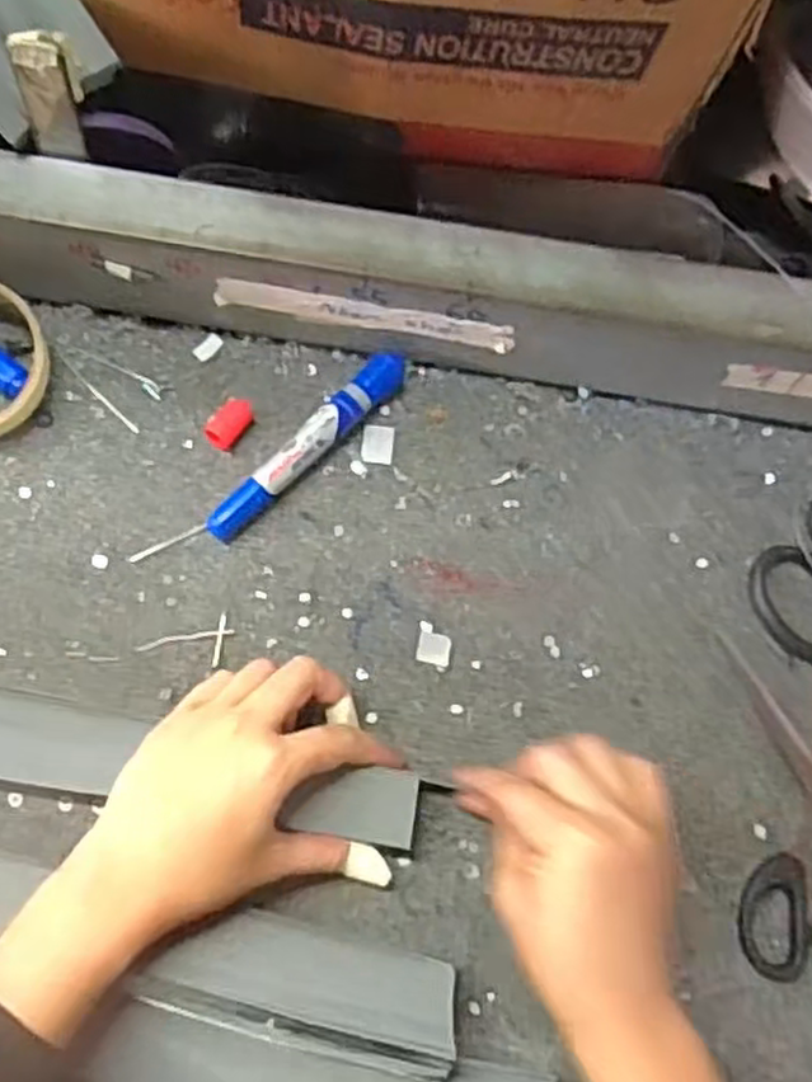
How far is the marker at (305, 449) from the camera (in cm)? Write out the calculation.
Opposite edges: (212, 537), (403, 357)
Physical size across the view: about 14.1 cm
Apparent size = sqrt((403 - 212)^2 + (537 - 357)^2) = 262 px
Focal length: about 930 px
Distance from the camera = focal length * physical size / apparent size = 930 * 14.1 / 262 = 50.0 cm
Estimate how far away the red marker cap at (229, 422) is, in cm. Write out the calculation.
Opposite edges: (248, 401), (212, 446)
Physical size across the view: about 3.1 cm
Apparent size = sqrt((248 - 212)^2 + (446 - 401)^2) = 58 px
Distance from the camera = focal length * physical size / apparent size = 930 * 3.1 / 58 = 49.7 cm
